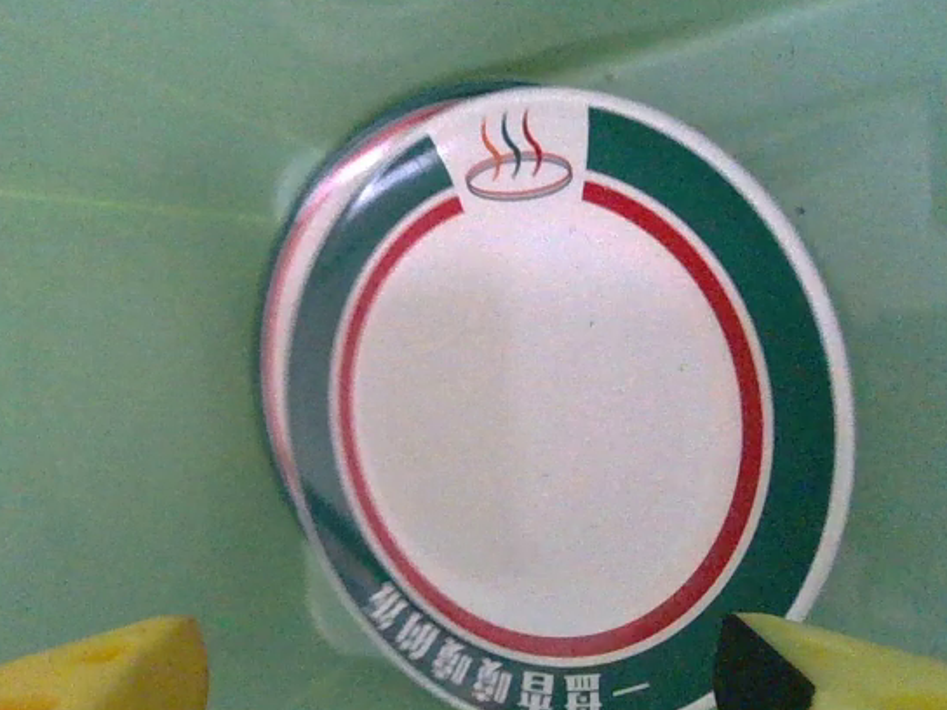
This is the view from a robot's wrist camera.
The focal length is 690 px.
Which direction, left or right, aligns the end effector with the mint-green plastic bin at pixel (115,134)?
Easy: left.

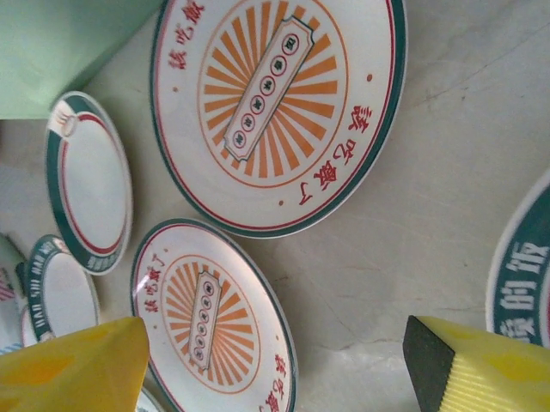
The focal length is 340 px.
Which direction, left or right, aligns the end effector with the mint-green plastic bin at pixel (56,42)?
Easy: left.

